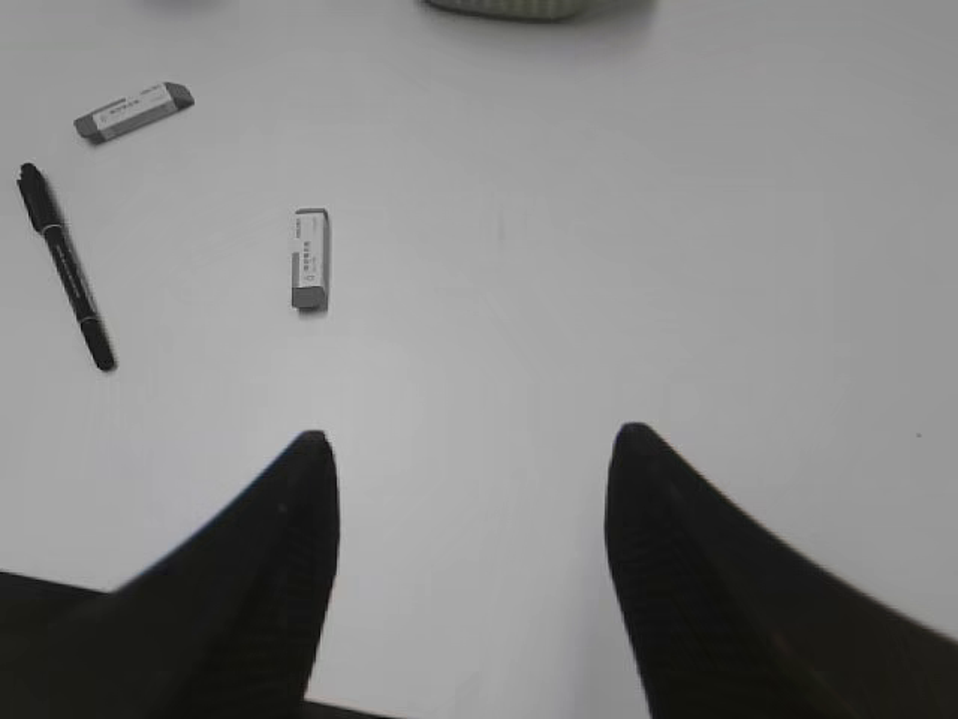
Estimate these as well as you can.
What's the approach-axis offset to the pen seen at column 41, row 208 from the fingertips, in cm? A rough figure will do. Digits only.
29

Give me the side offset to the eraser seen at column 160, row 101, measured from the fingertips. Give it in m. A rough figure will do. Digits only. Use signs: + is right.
-0.17

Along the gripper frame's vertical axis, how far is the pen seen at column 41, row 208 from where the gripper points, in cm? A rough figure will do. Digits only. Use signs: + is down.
3

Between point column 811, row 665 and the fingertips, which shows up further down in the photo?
point column 811, row 665

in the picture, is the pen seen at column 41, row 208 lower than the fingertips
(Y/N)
N

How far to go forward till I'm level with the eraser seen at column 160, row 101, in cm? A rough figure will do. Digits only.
34

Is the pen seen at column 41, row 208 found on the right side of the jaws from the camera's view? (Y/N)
N

